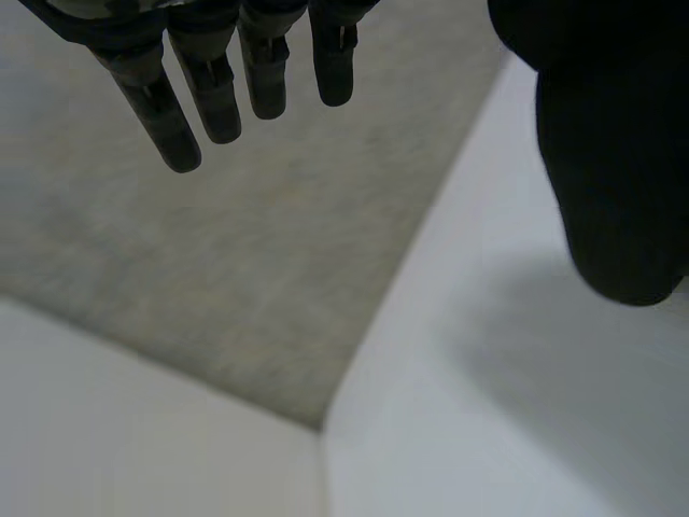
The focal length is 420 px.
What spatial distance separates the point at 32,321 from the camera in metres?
0.459

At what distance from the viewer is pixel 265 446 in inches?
17.70

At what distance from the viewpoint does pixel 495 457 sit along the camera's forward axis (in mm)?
203

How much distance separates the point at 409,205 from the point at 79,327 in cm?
42.1

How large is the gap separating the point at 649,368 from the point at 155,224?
0.482 meters

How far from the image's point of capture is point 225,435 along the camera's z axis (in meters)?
0.434

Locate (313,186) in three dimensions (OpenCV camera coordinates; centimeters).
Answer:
(-3.8, -9.0, 50.6)

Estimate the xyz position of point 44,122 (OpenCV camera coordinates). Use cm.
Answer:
(-33.4, -15.5, 46.5)

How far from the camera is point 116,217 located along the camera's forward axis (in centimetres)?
48.5

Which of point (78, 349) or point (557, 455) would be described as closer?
point (557, 455)

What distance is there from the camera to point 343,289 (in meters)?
0.525

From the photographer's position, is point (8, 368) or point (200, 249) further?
point (200, 249)

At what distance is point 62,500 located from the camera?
27.4 centimetres

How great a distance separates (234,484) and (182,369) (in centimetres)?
19.0

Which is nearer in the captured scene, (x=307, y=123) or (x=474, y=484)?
(x=474, y=484)

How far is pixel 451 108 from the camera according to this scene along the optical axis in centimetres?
51.2

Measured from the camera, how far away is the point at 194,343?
20.22 inches

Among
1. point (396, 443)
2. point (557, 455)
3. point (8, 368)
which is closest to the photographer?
point (557, 455)

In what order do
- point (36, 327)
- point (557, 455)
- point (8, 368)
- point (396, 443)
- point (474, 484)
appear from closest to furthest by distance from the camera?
point (557, 455), point (474, 484), point (396, 443), point (8, 368), point (36, 327)

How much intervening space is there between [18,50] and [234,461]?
489 millimetres

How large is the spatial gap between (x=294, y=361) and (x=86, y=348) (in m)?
0.233

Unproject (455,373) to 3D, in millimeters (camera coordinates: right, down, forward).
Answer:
(72, 72, 274)

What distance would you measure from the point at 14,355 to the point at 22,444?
12.6 centimetres
